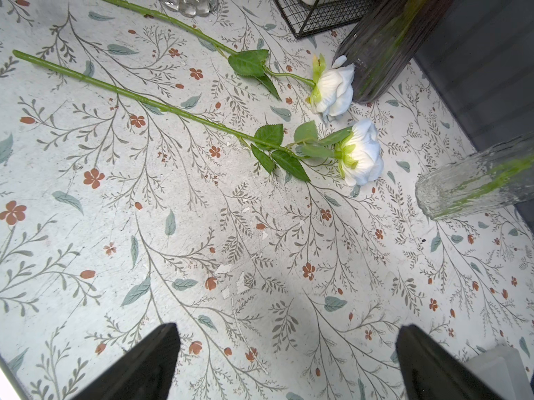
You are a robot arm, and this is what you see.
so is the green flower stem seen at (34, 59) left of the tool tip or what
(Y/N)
Y
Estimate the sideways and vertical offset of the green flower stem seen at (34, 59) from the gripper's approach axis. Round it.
left: 0.26 m; up: 0.10 m
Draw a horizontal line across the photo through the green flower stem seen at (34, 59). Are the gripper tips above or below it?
below
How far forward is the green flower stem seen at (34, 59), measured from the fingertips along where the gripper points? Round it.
0.20 m
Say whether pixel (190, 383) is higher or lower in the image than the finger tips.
lower
